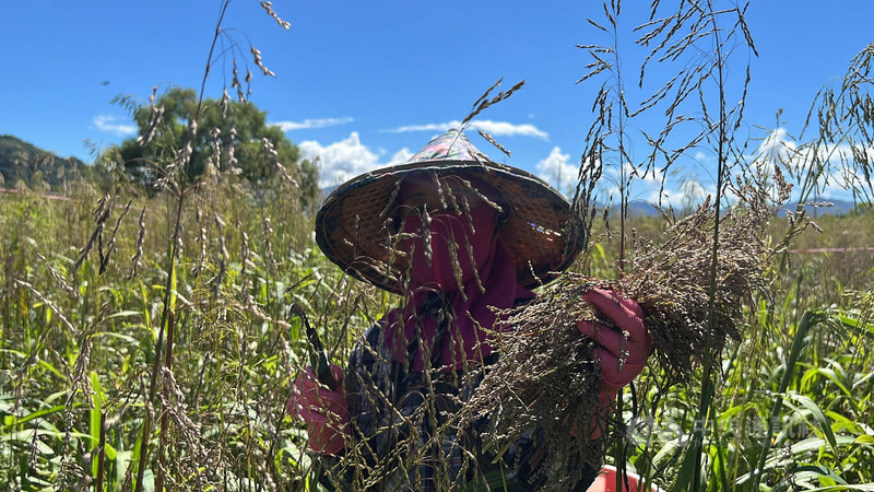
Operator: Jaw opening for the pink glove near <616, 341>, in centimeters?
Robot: 9.5 cm
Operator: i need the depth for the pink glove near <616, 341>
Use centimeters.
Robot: 107.1 cm
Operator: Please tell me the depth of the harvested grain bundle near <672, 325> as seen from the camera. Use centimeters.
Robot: 108.2 cm
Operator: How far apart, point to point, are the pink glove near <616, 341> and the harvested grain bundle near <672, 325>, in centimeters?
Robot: 8.3 cm
